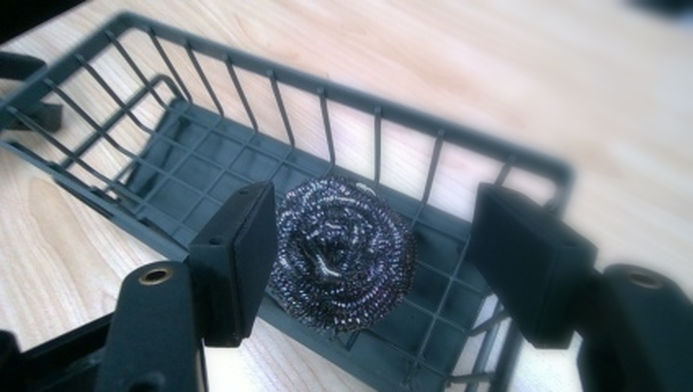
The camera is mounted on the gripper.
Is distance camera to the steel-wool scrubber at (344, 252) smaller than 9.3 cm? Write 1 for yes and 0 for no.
0
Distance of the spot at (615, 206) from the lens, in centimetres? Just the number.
21.8
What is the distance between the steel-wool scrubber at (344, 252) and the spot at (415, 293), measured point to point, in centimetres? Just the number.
7.2
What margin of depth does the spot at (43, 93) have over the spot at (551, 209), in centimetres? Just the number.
5.7
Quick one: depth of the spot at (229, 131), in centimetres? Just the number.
22.7
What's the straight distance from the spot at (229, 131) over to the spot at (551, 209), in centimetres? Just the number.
18.6
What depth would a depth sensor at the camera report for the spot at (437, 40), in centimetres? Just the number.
30.8
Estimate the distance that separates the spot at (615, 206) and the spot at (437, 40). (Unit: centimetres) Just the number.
18.9
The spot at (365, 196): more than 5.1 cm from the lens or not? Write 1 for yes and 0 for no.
1
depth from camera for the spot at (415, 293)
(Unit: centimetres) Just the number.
17.7
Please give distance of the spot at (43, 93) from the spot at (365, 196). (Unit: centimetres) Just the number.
16.8
